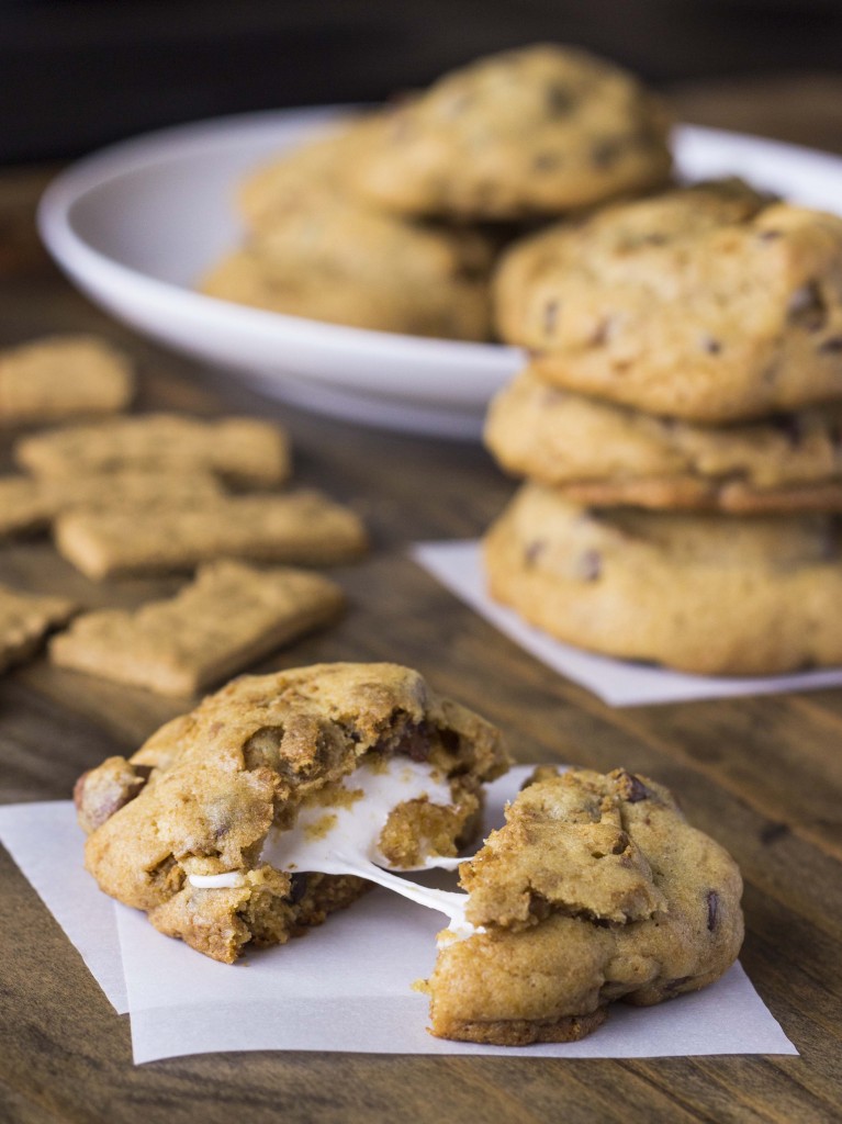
checking depth order, the chocolate chip at (107, 790) or the graham cracker piece at (212, 534) nearer the camera?
Answer:
the chocolate chip
What is the longest measurement of the golden brown cookie top at (518, 138)? A rough figure will do.
Answer:
76 mm
What would the graham cracker piece at (212, 534) measure tip to tip? A rough figure will do.
Answer:
68 mm
Work out how long the chocolate chip at (107, 790) is. A rough figure will do.
Answer:
14 mm
